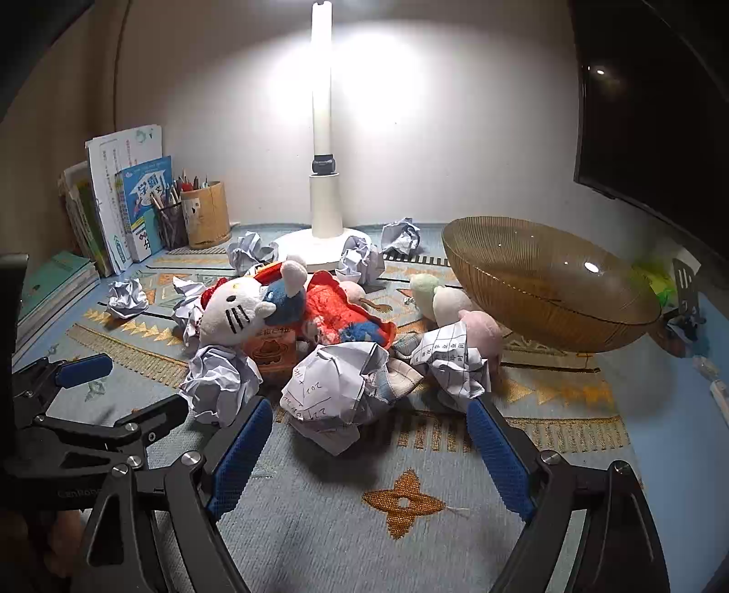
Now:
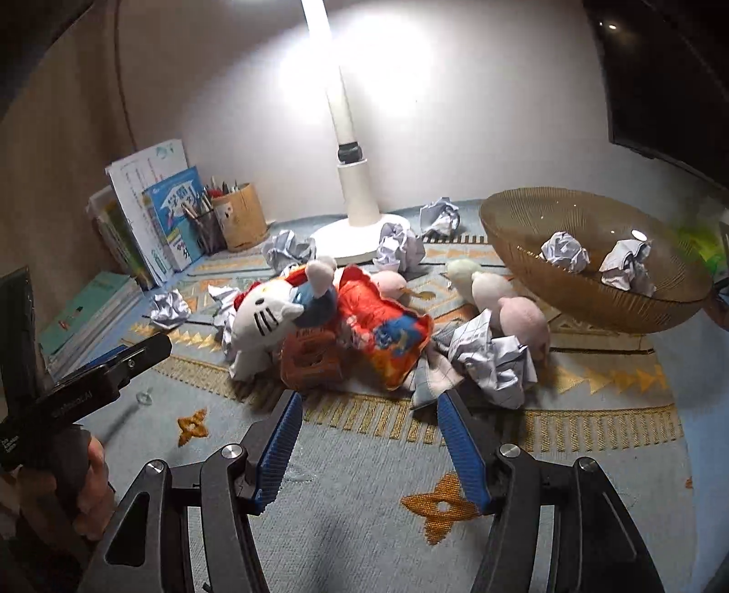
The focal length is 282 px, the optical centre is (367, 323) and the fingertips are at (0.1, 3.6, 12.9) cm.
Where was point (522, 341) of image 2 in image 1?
[482, 354]
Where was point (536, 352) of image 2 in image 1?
[492, 365]
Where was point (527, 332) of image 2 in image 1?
[487, 345]
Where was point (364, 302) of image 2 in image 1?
[331, 304]
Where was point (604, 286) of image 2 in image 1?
[559, 307]
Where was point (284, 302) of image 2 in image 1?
[256, 300]
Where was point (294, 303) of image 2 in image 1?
[265, 301]
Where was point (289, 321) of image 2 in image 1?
[260, 319]
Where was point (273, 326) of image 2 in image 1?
[244, 323]
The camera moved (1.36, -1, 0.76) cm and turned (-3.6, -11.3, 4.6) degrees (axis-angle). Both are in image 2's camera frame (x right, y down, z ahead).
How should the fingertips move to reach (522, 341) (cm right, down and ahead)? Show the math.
Same point in image 1: (482, 354)
Lens distortion: too large to triangulate
Depth by eye: about 15.9 cm
Right of the camera: about 9.8 cm
Down from the camera: about 1.1 cm
From the fingertips = (right, down, depth) - fingertips = (9.8, 1.1, 15.9) - (0.1, 3.6, 12.9) = (9.7, -2.5, 3.0) cm
Is that point where the fingertips would close? no
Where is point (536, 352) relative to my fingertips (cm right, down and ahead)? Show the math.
Same point in image 1: (492, 365)
Lens distortion: too large to triangulate
Depth by eye: about 15.9 cm
Right of the camera: about 10.9 cm
Down from the camera: about 1.9 cm
From the fingertips = (right, down, depth) - fingertips = (10.9, 1.9, 15.9) - (0.1, 3.6, 12.9) = (10.8, -1.7, 3.0) cm
Is that point where the fingertips would close? no
